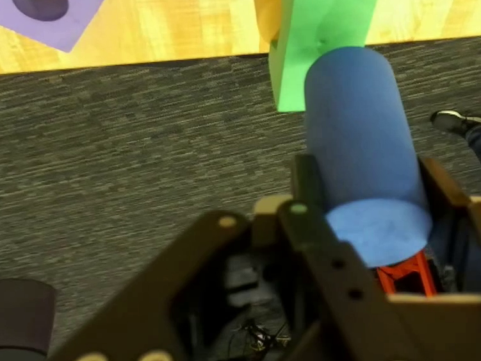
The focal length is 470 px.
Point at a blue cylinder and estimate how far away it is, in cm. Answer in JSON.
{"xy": [360, 119], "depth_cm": 17.0}
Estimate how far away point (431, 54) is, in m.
2.06
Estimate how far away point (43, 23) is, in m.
0.37
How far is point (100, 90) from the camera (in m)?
2.01
